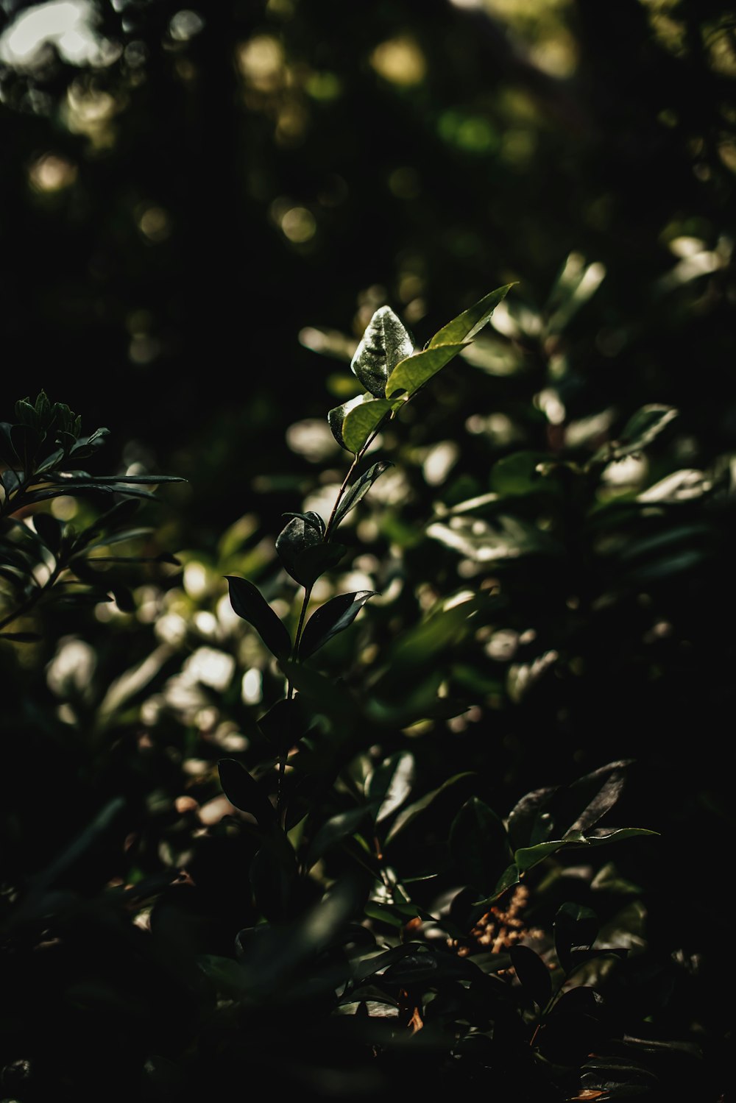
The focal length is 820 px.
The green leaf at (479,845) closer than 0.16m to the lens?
No.
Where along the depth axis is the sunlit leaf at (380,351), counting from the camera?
30.7cm.
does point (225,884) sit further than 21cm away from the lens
Yes.
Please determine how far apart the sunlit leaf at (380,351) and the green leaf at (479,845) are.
20.0cm.
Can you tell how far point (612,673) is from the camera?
42.3cm.
